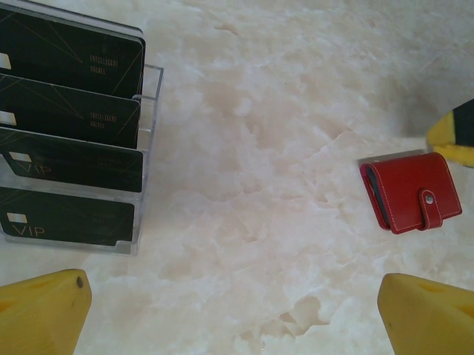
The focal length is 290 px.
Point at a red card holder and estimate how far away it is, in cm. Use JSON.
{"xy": [412, 192], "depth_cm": 30.1}
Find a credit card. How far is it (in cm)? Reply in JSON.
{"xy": [33, 106], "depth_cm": 16.4}
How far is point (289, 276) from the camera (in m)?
0.254
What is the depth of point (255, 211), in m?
0.267
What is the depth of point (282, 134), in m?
0.304
